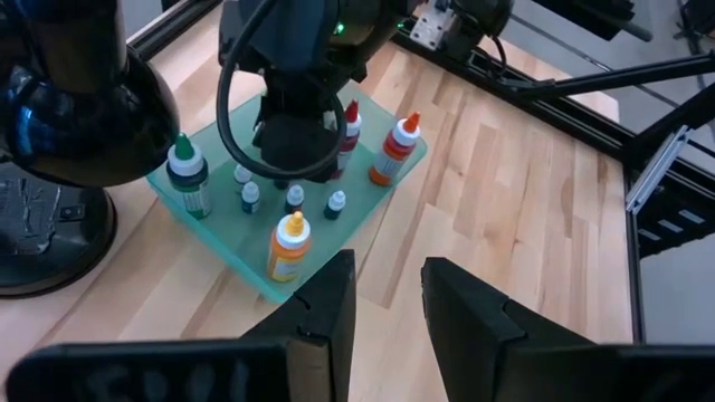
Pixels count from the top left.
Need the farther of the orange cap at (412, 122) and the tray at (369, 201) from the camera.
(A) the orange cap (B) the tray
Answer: B
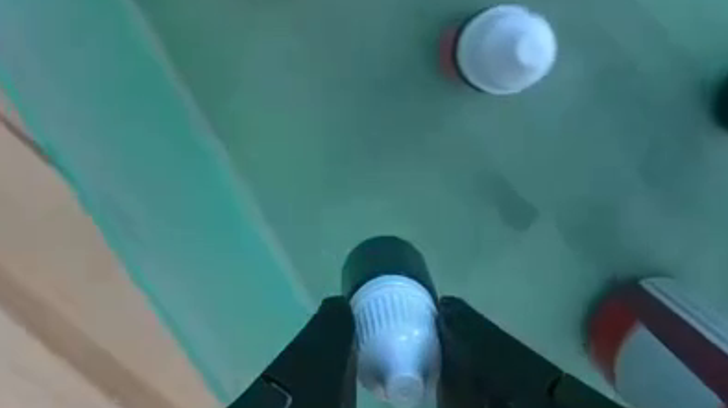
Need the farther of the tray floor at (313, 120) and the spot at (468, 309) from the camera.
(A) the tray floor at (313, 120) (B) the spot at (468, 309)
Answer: A
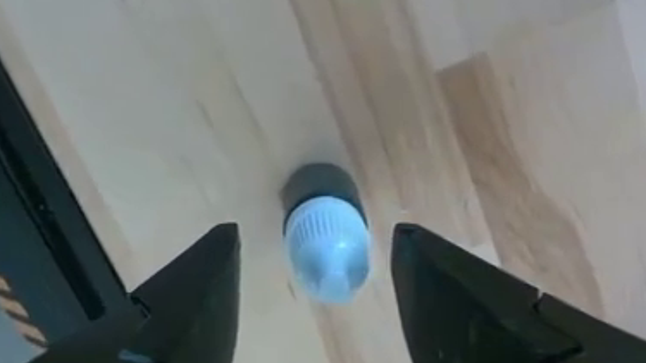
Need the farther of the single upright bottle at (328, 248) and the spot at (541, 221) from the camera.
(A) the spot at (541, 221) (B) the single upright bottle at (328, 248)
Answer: A
